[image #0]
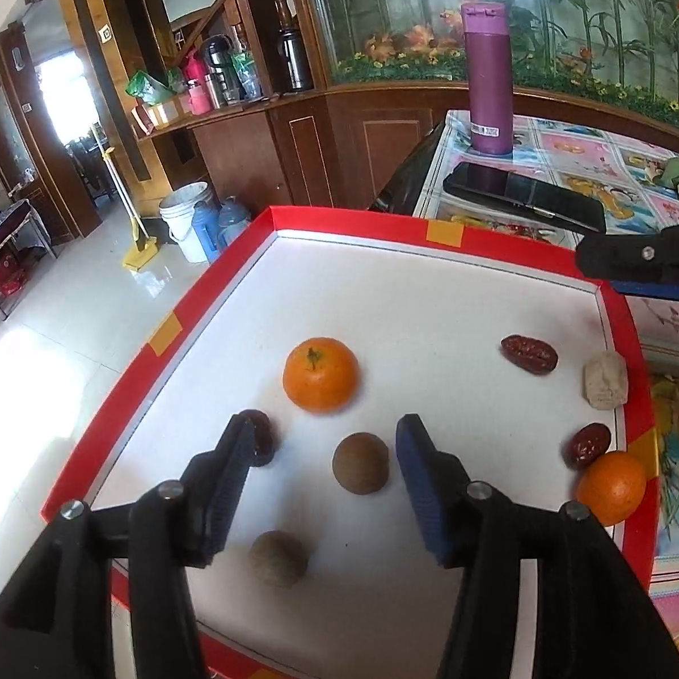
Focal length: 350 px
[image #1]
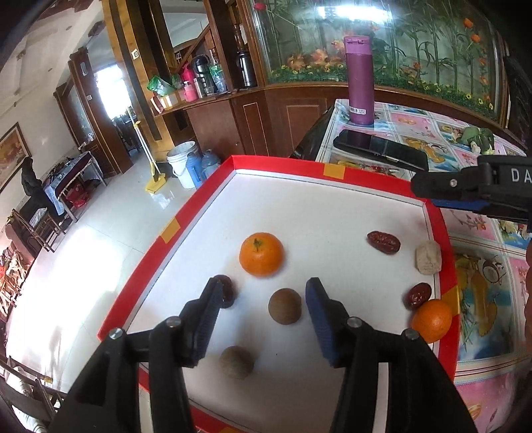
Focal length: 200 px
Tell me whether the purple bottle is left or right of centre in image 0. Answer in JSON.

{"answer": "right"}

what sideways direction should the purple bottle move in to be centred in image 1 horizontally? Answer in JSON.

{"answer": "left"}

